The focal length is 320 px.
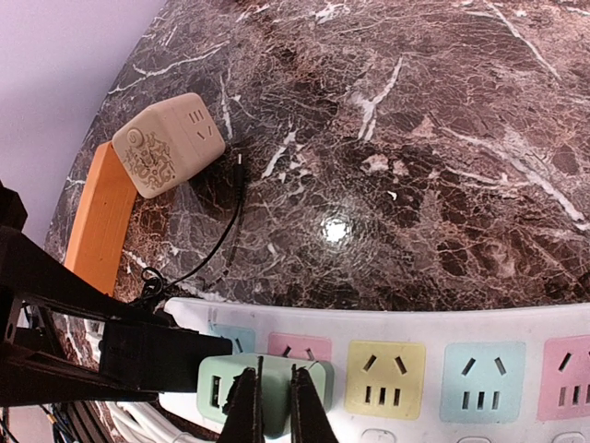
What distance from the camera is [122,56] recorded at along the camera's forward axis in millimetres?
461

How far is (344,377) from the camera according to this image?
0.125 metres

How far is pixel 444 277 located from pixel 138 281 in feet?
0.807

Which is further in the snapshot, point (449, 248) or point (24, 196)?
point (24, 196)

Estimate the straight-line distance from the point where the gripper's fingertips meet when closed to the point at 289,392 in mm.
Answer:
8

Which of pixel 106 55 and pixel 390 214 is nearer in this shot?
pixel 390 214

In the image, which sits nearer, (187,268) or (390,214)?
(390,214)

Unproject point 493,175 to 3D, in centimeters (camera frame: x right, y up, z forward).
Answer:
(10.9, 2.4, 14.0)

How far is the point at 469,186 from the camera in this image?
5.75 inches

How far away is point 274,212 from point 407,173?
0.087m

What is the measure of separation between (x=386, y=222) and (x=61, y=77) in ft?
1.854

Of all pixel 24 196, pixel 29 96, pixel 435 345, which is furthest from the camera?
pixel 24 196

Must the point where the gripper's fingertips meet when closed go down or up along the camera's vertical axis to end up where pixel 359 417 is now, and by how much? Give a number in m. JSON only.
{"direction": "down", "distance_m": 0.032}

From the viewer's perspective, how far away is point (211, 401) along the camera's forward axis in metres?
0.102

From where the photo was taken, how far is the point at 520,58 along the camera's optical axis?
141mm

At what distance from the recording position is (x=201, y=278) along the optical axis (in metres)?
0.223

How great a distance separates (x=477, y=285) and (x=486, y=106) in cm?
10.1

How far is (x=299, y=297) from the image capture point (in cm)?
18.0

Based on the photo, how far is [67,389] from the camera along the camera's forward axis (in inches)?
3.19

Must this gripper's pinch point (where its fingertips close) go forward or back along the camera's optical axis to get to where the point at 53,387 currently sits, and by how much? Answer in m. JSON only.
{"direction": "back", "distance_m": 0.017}

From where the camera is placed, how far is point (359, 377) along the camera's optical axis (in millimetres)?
122

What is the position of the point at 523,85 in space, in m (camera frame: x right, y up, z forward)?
(0.140, 0.081, 0.138)

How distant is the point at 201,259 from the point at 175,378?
0.129 m

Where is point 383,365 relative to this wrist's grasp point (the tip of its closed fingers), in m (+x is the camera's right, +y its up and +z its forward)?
(0.040, -0.008, 0.025)

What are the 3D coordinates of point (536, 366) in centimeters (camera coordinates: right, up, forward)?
(9.6, -5.6, 8.6)

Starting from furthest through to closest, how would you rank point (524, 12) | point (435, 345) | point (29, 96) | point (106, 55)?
point (106, 55)
point (29, 96)
point (524, 12)
point (435, 345)

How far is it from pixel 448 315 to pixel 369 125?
4.85 inches
